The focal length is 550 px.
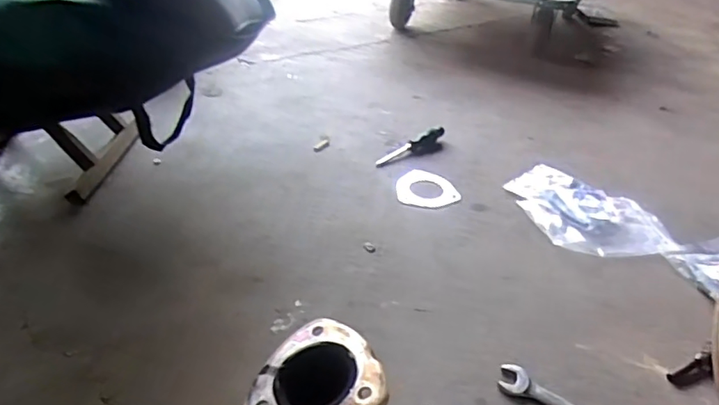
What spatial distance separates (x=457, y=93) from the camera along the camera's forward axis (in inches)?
53.87

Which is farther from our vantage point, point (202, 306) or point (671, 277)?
point (671, 277)

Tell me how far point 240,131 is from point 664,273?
2.693 feet

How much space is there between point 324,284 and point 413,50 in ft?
3.399

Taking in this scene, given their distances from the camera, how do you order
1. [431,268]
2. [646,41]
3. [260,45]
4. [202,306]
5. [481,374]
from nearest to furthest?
[481,374] → [202,306] → [431,268] → [260,45] → [646,41]

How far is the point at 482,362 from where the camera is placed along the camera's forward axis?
26.99 inches

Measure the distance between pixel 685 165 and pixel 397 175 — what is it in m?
0.630

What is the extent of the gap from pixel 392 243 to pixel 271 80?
0.699 m

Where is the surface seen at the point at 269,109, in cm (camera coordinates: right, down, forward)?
(-20.4, -21.0, 125.3)

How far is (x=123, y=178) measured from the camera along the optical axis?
981mm

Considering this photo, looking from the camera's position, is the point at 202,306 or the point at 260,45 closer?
the point at 202,306

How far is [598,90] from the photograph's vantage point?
1.475 meters

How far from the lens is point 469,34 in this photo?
182.7 centimetres

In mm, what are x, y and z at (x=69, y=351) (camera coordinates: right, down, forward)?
(-350, 179, 668)

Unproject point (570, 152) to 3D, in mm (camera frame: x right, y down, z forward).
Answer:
(449, -107, 1179)

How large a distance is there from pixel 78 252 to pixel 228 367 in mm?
311

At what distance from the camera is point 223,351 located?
69.1 cm

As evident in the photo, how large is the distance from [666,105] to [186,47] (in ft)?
3.893

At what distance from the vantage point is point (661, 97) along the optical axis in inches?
56.51

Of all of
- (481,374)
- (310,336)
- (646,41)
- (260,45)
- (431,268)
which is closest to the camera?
(310,336)

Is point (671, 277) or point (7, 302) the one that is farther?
point (671, 277)

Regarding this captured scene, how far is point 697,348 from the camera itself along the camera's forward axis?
72.8 centimetres

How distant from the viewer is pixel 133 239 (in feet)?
2.772
